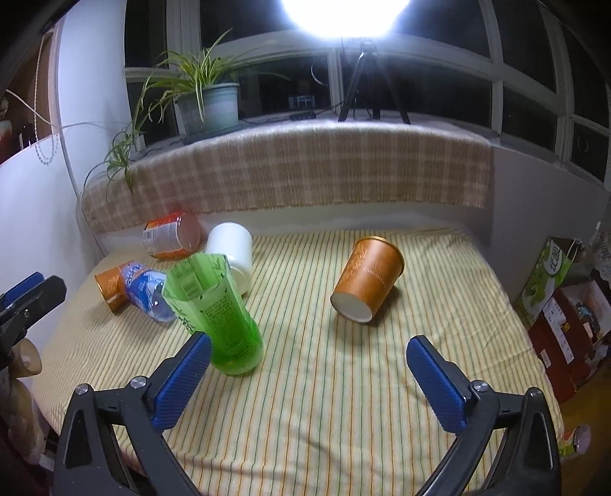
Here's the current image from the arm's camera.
So how far away from us is the point at [390, 106] in this picture?
Answer:
roughly 887 mm
i need the depth for the point at [117, 323]
Answer:
roughly 285 mm
At what distance from the camera does the point at [317, 364] appear?
Answer:
roughly 230 mm
The point at [426, 313] and the point at [197, 219]: distance?
Answer:
roughly 435 mm
Give me the range from the camera to the point at [197, 219].
Answer:
roughly 432 mm
